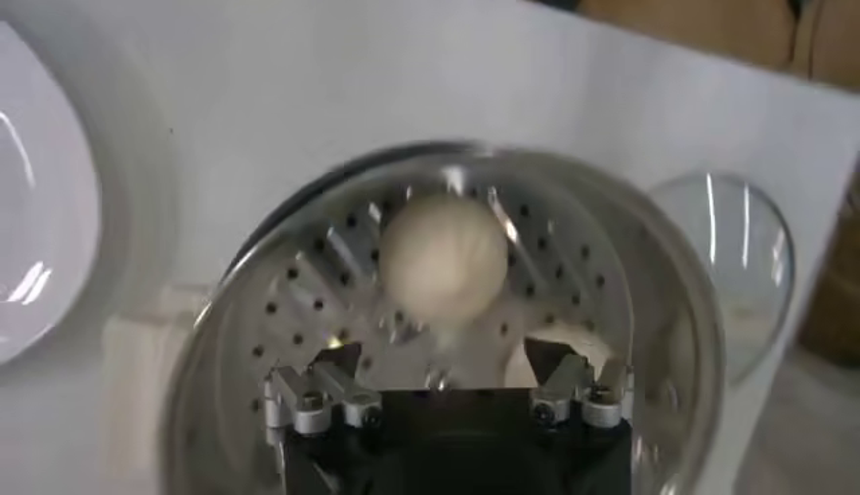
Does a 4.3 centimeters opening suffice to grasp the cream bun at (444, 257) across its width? Nope.
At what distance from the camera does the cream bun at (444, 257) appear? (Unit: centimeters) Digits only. 22.7
